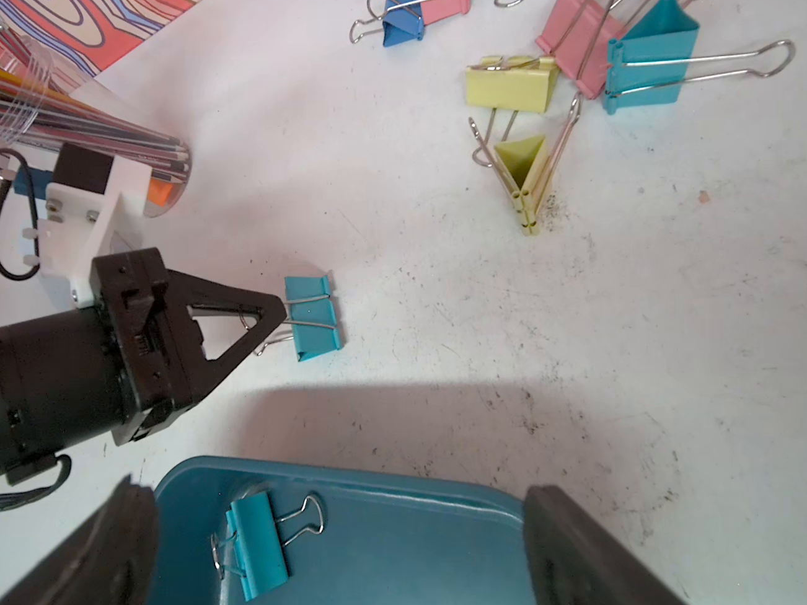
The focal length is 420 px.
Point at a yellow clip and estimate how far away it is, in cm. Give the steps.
Pixel: (513, 83)
Edges: (466, 82), (554, 84)
Apparent size = √((554 - 466)² + (84 - 82)²) = 88 px
Real size ≈ 5.4 cm
Depth = focal length · real size / apparent size = 420 · 5.4 / 88 = 25.8 cm
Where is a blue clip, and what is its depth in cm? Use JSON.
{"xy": [257, 566], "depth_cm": 25.6}
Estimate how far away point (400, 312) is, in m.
0.279
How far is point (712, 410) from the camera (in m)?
0.192
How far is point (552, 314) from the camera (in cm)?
23.5
